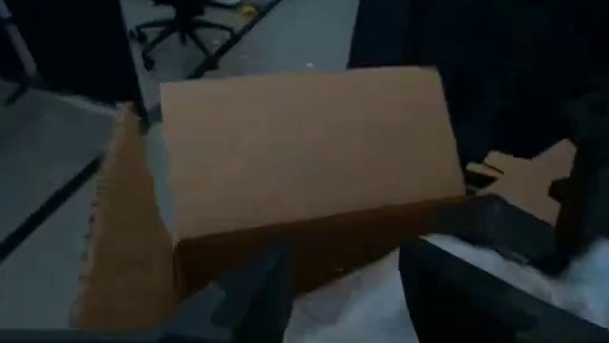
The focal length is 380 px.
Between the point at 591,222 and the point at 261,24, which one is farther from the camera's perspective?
the point at 261,24

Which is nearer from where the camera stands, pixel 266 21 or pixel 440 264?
pixel 440 264

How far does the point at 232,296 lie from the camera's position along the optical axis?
6.7 cm

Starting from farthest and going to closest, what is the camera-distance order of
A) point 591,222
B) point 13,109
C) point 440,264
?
point 13,109
point 591,222
point 440,264

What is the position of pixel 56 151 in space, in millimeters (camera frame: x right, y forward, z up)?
(-1242, 1915, 97)

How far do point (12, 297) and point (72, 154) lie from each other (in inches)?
30.80

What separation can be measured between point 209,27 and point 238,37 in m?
0.20

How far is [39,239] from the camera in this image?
1.54 metres

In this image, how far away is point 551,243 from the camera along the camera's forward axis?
178mm

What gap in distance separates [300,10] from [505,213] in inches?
128.81

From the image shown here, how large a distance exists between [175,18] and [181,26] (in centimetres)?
5.9

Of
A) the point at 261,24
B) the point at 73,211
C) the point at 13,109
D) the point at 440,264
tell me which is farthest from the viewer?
the point at 261,24

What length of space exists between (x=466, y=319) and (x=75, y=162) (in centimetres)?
213.5

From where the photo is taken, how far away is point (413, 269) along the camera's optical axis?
0.307 ft

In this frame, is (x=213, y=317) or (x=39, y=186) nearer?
(x=213, y=317)

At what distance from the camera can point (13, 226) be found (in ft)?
5.17

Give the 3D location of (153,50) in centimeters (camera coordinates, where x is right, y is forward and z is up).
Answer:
(-102.0, 260.6, 81.5)

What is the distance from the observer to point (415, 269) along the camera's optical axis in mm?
91

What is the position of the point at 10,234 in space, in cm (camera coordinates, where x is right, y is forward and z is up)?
(-119.6, 154.2, -25.8)

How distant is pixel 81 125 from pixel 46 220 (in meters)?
0.66

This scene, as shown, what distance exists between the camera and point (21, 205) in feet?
5.45

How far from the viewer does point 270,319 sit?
0.08m

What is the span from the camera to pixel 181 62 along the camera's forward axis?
2514 mm
